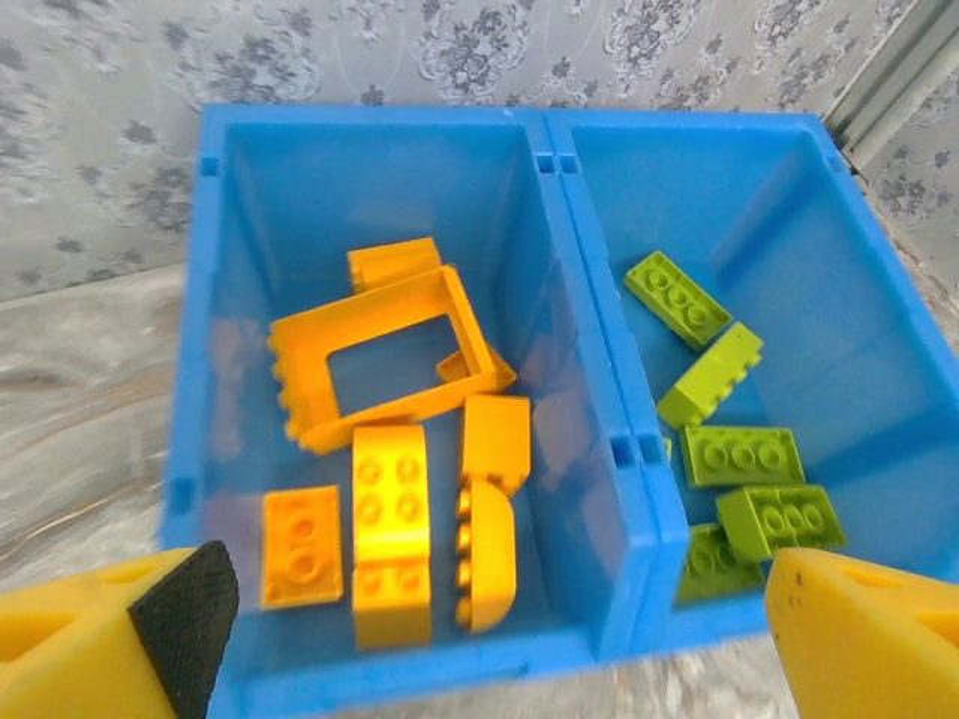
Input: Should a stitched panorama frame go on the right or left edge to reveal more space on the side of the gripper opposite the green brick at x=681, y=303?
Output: left
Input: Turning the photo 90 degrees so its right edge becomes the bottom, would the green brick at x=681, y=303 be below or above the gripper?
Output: below
